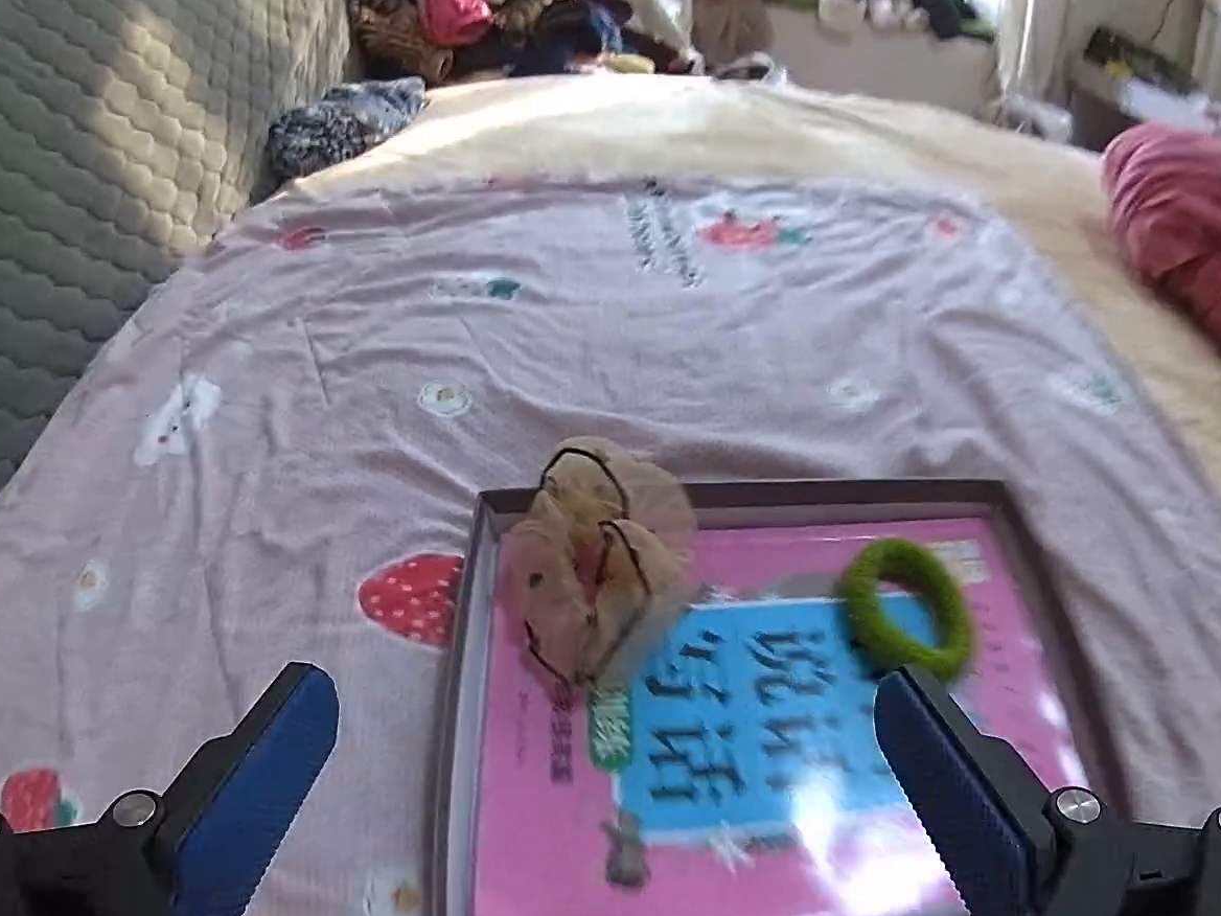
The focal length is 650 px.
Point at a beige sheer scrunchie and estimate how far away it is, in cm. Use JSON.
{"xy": [597, 560], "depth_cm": 27.9}
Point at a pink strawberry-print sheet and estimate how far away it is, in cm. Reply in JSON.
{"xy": [623, 330], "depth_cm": 46.0}
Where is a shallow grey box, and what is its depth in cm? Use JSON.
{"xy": [456, 707], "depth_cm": 25.4}
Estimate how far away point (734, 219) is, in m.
0.619
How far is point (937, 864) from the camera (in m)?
0.216
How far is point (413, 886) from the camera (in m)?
0.219
